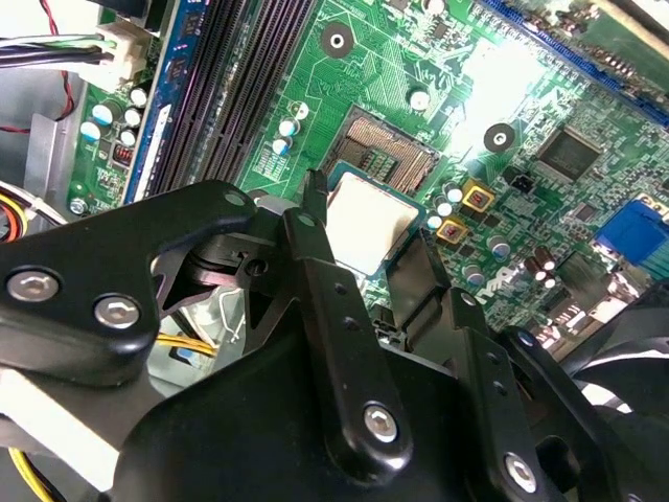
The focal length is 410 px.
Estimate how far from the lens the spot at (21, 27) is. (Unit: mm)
Somewhere near 164 millimeters.

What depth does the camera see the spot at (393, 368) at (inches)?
I'd estimate 3.4 inches.

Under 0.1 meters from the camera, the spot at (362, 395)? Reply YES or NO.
YES

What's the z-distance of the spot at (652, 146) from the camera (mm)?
Somewhere near 167 millimeters.

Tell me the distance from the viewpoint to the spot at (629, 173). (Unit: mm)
About 173 millimeters from the camera.

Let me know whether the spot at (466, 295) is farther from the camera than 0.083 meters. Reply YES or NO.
YES

